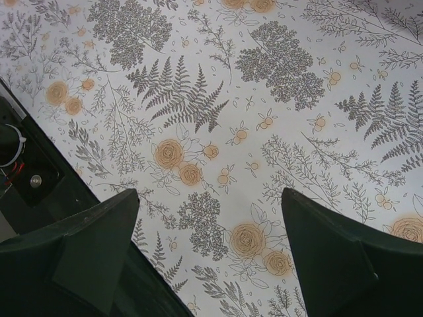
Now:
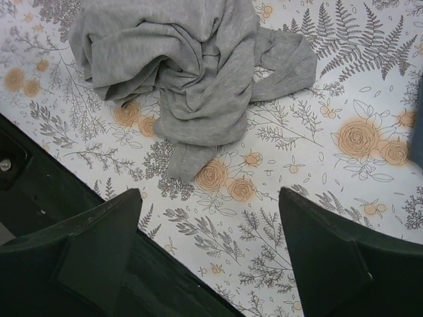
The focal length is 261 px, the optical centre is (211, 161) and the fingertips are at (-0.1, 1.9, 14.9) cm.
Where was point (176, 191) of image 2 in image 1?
[208, 248]
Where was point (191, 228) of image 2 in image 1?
[218, 291]
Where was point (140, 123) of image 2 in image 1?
[181, 169]
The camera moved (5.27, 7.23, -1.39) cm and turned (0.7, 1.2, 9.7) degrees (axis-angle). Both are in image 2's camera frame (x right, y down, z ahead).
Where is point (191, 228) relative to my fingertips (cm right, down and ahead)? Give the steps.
Same point in image 1: (218, 291)
Lens distortion: small
Without the rotation = (218, 291) rotated by (-0.7, -1.2, -9.7) degrees = (235, 292)
Disparity in y = 292 - 228 = 64 px
Pixels from centre = 292 - 161 = 131 px
Depth = (focal length * move down - pixels from centre * move ahead) / disparity = (261 * 7.23 - 131 * (-1.39)) / 64 = (1887.03 - (-182.09)) / 64 = 2069.12 / 64 = 32.3 cm
Right of the camera = (x - centre x) * depth / focal length = (191 - 211) * 32.3 / 261 = -2.5 cm
Down from the camera = (y - centre y) * depth / focal length = (228 - 161) * 32.3 / 261 = 8.3 cm
From the fingertips = (right, down, depth) - fingertips = (-2.5, 8.3, 32.3) - (-0.1, 1.9, 14.9) = (-2.4, 6.4, 17.4) cm
Would closing now pinch that exact spot? no
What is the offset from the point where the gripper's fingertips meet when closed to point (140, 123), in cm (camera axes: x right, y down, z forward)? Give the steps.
Same point in image 1: (181, 169)
Lens distortion: small
Without the rotation = (181, 169) rotated by (-0.7, -1.2, -9.7) degrees = (178, 178)
Disparity in y = 178 - 123 = 55 px
Pixels from centre = 178 - 161 = 17 px
Depth = (focal length * move down - pixels from centre * move ahead) / disparity = (261 * 7.23 - 17 * (-1.39)) / 55 = (1887.03 - (-23.63)) / 55 = 1910.66 / 55 = 34.7 cm
Right of the camera = (x - centre x) * depth / focal length = (140 - 211) * 34.7 / 261 = -9.4 cm
Down from the camera = (y - centre y) * depth / focal length = (123 - 161) * 34.7 / 261 = -5.1 cm
From the fingertips = (right, down, depth) - fingertips = (-9.4, -5.1, 34.7) - (-0.1, 1.9, 14.9) = (-9.3, -7.0, 19.8) cm
Would closing now pinch that exact spot? no
